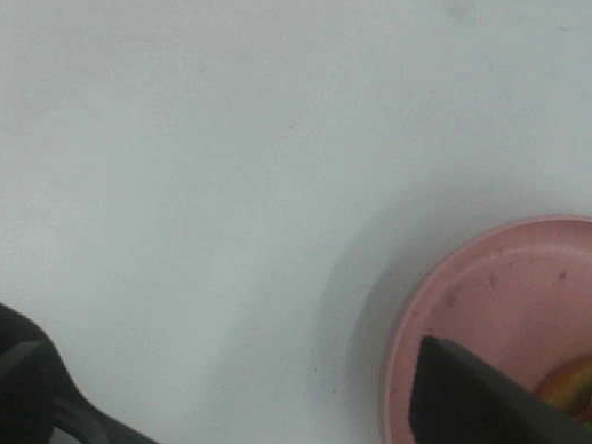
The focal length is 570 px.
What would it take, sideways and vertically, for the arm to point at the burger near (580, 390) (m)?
0.185 to the right, then 0.114 down
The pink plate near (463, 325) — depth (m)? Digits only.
0.308
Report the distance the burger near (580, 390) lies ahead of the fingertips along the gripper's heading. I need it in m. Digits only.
0.148
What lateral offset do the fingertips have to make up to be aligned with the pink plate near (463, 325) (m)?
0.126 to the right
